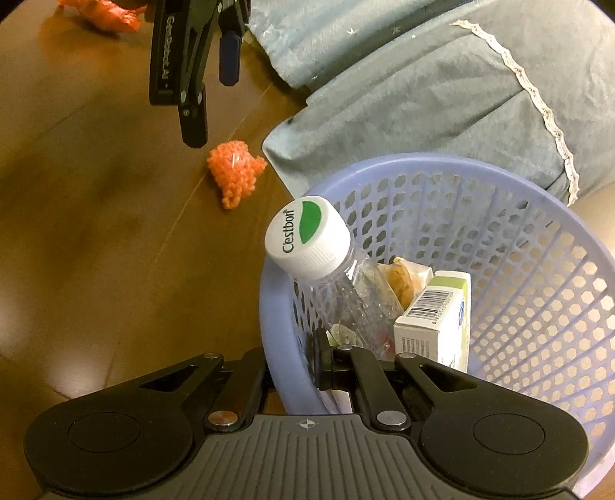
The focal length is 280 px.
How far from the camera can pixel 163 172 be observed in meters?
0.221

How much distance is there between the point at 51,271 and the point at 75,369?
5.9cm

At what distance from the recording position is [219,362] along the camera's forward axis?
0.271ft

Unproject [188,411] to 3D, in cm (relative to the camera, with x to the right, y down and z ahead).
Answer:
(-2.5, 3.4, 5.9)

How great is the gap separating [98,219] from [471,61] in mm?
412

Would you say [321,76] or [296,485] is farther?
[321,76]

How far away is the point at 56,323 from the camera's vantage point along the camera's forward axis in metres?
0.114

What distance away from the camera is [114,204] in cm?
17.2

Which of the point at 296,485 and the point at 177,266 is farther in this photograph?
the point at 177,266

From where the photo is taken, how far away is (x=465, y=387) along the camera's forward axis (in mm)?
64

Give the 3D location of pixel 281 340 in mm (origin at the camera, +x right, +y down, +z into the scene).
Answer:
(-4, 23, 91)

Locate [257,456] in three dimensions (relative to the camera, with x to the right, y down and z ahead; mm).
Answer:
(-7, 36, 46)

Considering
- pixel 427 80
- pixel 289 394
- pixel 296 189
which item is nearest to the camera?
pixel 289 394

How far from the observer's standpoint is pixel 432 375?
75 millimetres

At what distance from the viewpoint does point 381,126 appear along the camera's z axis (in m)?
0.317

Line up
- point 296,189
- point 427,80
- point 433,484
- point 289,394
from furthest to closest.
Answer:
1. point 296,189
2. point 427,80
3. point 289,394
4. point 433,484

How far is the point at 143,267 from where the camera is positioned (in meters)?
0.175

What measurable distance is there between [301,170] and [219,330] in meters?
0.269

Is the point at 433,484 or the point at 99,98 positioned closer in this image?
the point at 433,484

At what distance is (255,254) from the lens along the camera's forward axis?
266mm

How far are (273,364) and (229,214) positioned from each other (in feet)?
0.668

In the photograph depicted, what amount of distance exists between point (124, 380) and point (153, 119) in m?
0.244
